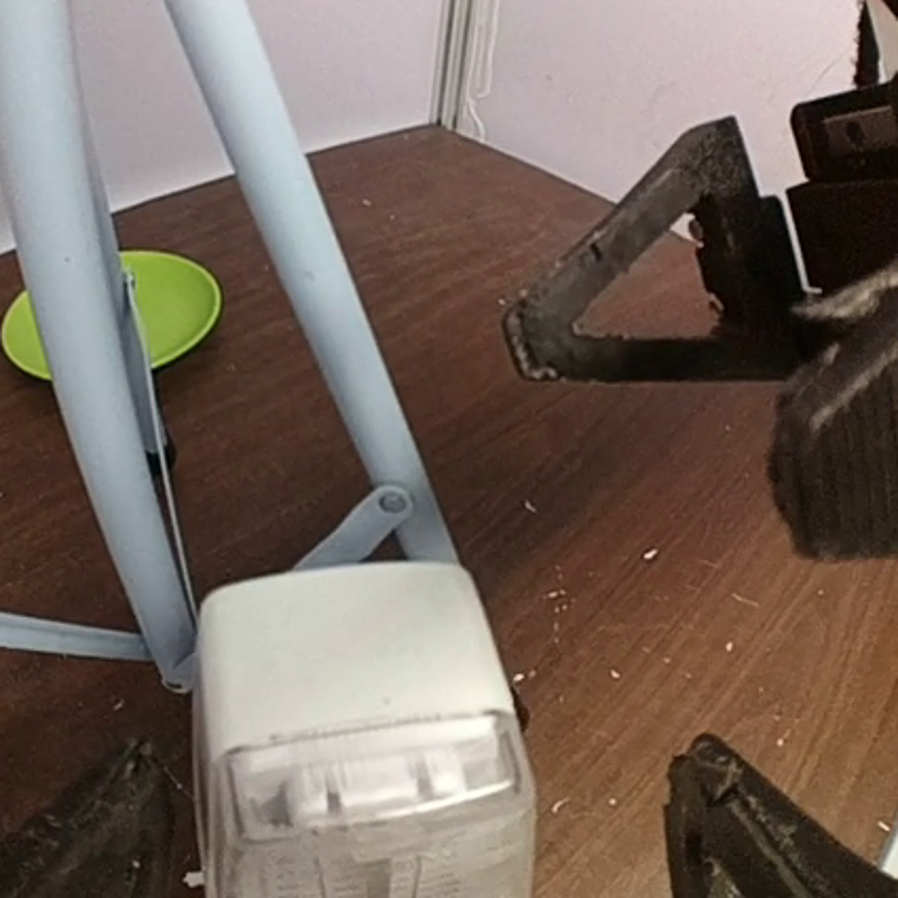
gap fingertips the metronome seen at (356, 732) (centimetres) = 2.5
